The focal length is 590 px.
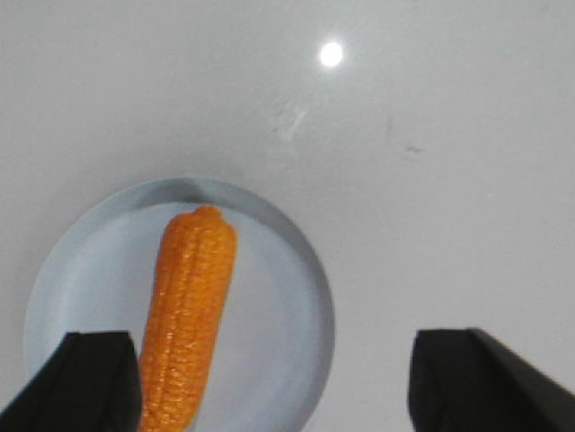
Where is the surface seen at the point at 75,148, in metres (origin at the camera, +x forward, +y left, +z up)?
(0.384, 0.140, 0.044)

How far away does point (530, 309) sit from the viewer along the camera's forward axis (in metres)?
0.37

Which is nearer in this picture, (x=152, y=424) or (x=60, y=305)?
(x=152, y=424)

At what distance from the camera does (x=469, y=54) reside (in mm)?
410

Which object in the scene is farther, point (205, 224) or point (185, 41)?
point (185, 41)

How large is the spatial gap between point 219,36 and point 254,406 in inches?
9.62

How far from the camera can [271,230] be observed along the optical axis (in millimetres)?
376

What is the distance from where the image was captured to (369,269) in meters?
0.37

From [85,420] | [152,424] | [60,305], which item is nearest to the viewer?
[85,420]

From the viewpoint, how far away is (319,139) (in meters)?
0.39

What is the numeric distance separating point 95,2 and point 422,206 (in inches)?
10.35

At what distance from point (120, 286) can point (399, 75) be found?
231mm

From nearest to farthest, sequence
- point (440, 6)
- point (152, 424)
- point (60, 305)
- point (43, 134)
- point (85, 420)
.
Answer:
point (85, 420)
point (152, 424)
point (60, 305)
point (43, 134)
point (440, 6)

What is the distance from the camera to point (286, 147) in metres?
0.39

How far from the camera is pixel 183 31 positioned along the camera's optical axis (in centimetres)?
40.5

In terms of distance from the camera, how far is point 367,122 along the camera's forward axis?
1.301 ft

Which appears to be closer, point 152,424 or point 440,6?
point 152,424

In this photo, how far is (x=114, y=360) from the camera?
97mm

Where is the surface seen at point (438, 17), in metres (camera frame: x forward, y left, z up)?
(0.415, -0.104, 0.137)

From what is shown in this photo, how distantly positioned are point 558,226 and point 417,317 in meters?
0.11

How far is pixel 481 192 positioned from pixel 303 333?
147 millimetres

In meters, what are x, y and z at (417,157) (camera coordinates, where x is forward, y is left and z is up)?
(0.392, -0.085, 0.038)

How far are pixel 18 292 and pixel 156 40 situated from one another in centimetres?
19.0
